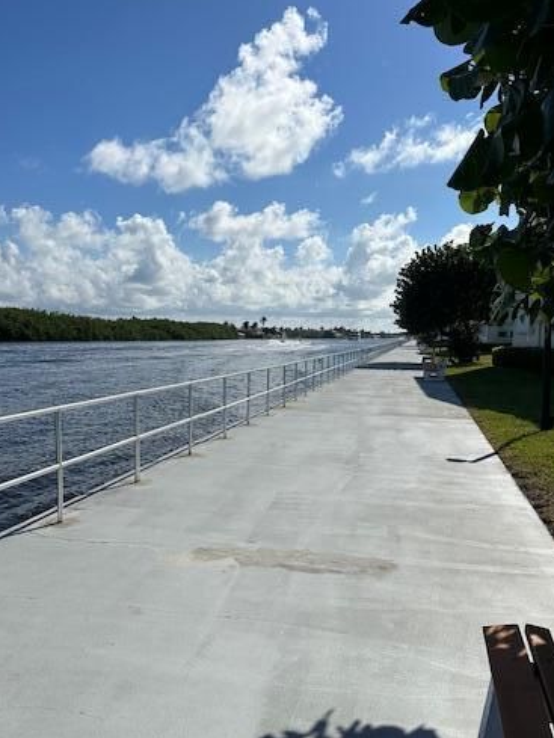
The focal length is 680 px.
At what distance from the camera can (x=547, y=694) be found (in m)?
2.11

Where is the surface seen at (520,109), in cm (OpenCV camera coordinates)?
(54, -57, 155)

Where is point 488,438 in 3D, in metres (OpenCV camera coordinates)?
(3.39, 1.13, 10.99)

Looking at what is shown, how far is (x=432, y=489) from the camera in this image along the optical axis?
6964mm

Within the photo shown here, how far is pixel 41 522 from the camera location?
5452mm

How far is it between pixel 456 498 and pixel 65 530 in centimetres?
368

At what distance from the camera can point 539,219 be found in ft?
6.86

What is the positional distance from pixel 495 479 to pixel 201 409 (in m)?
15.7

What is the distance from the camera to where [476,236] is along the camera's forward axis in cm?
240

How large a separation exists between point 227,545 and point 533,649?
9.35ft

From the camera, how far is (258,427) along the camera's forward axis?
448 inches

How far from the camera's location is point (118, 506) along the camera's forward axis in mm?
6009

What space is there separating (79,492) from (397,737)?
352 inches

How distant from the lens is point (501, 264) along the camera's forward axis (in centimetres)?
157

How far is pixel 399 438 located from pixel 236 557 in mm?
6210

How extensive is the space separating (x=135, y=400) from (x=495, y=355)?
1140 inches

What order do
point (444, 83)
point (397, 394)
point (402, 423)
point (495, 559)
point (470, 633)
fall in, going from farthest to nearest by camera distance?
point (397, 394)
point (402, 423)
point (495, 559)
point (470, 633)
point (444, 83)

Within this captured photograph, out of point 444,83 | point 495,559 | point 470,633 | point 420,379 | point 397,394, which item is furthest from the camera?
point 420,379

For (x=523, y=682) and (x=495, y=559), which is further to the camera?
(x=495, y=559)

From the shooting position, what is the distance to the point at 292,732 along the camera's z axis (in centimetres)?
258

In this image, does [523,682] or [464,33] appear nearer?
[464,33]

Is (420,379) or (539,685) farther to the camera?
(420,379)

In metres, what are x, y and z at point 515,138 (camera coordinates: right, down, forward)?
(0.54, -0.52, 1.59)
